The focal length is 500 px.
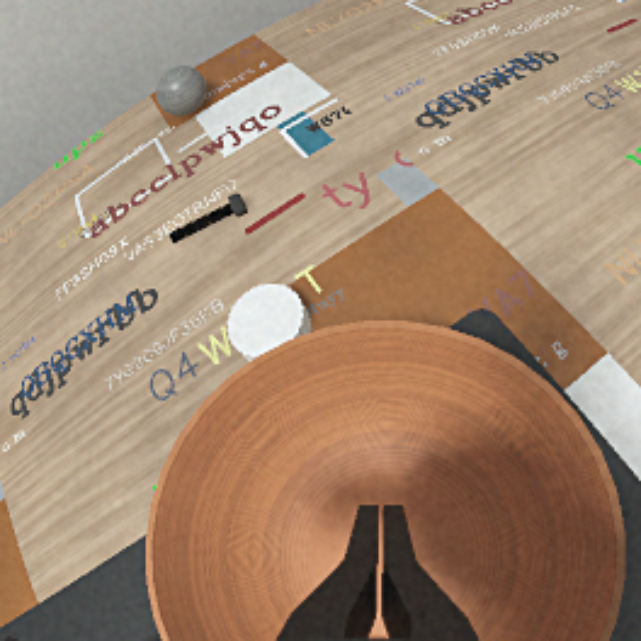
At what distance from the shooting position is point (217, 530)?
0.627 feet

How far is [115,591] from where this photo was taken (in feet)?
0.703

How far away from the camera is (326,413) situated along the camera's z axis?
0.681 feet

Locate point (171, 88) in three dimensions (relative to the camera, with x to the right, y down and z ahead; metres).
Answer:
(-0.114, -0.169, 0.336)

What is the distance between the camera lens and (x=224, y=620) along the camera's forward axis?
17.2 cm

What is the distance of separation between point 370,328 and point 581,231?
137mm

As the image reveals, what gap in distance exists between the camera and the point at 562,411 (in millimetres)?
152

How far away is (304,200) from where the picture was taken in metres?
0.292

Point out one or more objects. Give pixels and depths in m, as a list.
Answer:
- bolt (212,219): 0.295 m
- ball (180,91): 0.337 m
- cap (265,319): 0.243 m
- bowl (387,438): 0.207 m

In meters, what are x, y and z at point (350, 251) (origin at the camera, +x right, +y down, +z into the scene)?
(0.016, -0.037, 0.266)

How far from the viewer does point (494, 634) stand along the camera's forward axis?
0.512ft

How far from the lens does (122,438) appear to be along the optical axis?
9.94 inches
